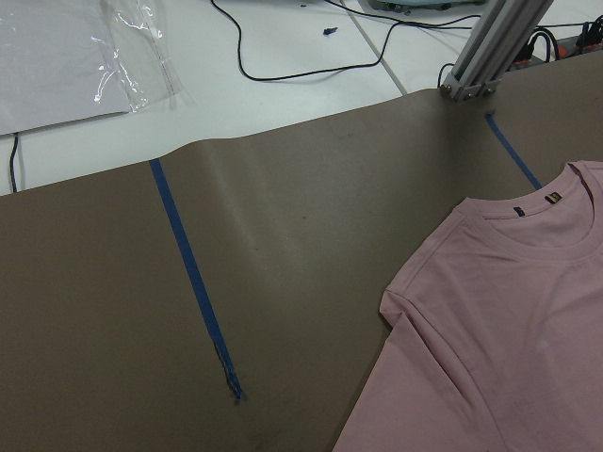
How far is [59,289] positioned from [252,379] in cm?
18.5

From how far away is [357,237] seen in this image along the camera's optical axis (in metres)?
0.445

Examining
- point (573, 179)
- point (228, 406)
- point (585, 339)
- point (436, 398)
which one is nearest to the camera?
point (228, 406)

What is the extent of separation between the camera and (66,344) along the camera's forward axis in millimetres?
358

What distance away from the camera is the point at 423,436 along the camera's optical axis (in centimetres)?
36.2

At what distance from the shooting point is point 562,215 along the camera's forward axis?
1.617ft

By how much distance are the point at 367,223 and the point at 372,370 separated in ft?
0.486

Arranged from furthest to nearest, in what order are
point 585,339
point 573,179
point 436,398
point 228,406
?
point 573,179 > point 585,339 > point 436,398 > point 228,406

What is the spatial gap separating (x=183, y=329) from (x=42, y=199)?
0.189 metres

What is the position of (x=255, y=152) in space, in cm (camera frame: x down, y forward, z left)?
(-8.4, 47.8, 5.0)

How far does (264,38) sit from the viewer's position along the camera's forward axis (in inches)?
28.73

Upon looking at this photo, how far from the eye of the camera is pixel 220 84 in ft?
2.184

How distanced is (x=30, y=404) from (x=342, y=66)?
62.4 centimetres

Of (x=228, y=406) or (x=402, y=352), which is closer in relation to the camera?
(x=228, y=406)

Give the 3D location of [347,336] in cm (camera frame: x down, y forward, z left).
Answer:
(9.7, 39.4, -4.1)

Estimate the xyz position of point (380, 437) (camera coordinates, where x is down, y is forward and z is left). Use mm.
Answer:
(170, 357, -64)

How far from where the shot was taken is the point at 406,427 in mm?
363

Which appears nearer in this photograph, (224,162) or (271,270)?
(271,270)

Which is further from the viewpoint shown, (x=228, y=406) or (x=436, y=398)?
(x=436, y=398)

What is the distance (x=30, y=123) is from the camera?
57.8 centimetres

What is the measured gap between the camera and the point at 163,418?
1.122 feet

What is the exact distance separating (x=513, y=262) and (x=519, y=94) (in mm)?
258

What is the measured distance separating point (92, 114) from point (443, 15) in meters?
0.644
